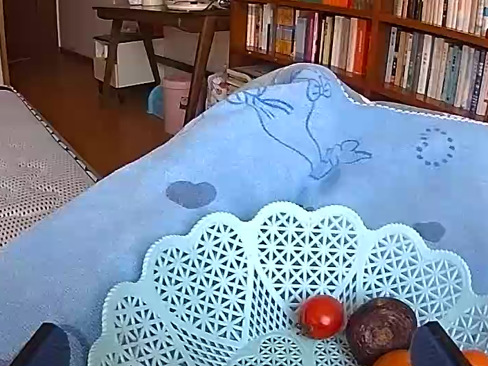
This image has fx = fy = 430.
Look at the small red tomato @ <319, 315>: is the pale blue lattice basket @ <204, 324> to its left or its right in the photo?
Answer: left
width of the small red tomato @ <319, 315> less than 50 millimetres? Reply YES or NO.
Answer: YES
